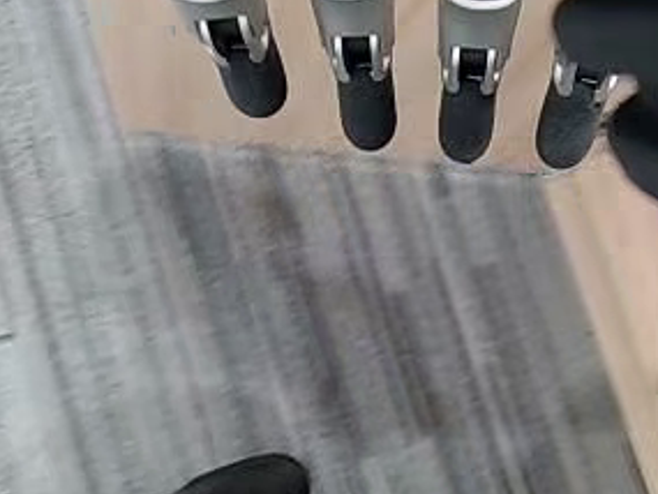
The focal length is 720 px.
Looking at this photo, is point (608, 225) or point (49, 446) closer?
point (49, 446)

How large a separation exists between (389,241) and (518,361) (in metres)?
0.174

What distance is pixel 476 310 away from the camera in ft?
2.261

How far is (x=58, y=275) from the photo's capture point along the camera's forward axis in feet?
2.032

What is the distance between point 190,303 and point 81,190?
0.423 ft

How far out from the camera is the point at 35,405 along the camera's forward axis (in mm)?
588

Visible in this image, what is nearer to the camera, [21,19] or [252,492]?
[252,492]

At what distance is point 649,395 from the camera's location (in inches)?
25.91

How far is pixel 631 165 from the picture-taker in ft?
0.234

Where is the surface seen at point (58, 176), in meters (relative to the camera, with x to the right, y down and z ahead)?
(-0.222, -0.056, 0.642)

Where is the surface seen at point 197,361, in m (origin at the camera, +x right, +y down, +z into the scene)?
(-0.111, 0.098, 0.622)

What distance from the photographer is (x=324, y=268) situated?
667 millimetres

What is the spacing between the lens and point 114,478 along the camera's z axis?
22.95 inches

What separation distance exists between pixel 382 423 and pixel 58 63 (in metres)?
0.418

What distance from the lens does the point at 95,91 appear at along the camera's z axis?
2.192 ft

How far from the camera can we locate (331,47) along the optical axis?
16.3cm

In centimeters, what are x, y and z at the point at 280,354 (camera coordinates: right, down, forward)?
(-4.2, 9.5, 63.7)

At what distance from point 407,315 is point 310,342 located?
0.097 m

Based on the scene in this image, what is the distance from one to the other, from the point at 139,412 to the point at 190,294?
10.7 centimetres

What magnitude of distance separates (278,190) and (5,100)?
0.231m
